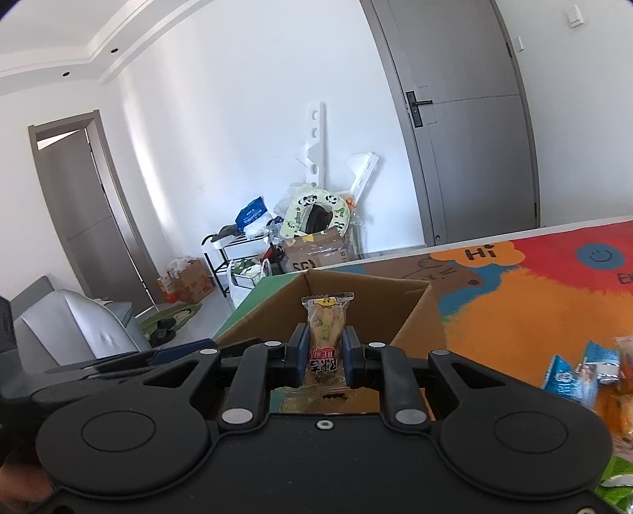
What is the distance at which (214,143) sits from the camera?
1946 millimetres

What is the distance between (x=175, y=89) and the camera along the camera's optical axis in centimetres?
179.3

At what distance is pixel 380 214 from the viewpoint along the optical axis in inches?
75.45

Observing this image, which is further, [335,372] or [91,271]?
[91,271]

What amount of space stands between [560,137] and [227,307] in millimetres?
2437

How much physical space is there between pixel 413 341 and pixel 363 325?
11.4 centimetres

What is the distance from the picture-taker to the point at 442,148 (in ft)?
5.366

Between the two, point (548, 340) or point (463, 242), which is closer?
point (548, 340)

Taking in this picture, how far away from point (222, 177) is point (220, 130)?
0.354m

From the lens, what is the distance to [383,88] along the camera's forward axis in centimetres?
154.8

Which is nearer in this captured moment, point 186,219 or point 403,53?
point 403,53

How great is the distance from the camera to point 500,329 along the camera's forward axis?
0.961 feet

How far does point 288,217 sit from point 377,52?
116.1 cm

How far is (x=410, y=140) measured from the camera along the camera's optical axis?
1659 mm

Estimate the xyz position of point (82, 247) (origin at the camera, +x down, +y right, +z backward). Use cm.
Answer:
(-11.3, -206.1, -189.5)

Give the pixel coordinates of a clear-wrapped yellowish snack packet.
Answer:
(327, 324)

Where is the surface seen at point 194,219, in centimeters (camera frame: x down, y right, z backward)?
(-34.5, -108.9, -228.9)

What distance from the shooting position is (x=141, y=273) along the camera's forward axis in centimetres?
243.8
